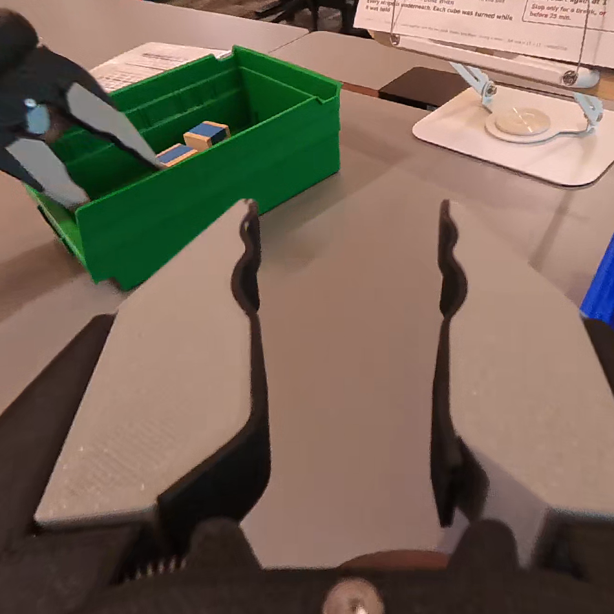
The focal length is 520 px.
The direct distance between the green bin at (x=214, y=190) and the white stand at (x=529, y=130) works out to 357 millimetres.
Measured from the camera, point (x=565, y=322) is 89 millimetres away.
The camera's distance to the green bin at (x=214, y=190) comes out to 486 millimetres.
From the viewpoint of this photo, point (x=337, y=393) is 380 millimetres away.
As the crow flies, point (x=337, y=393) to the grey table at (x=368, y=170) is 293 millimetres.
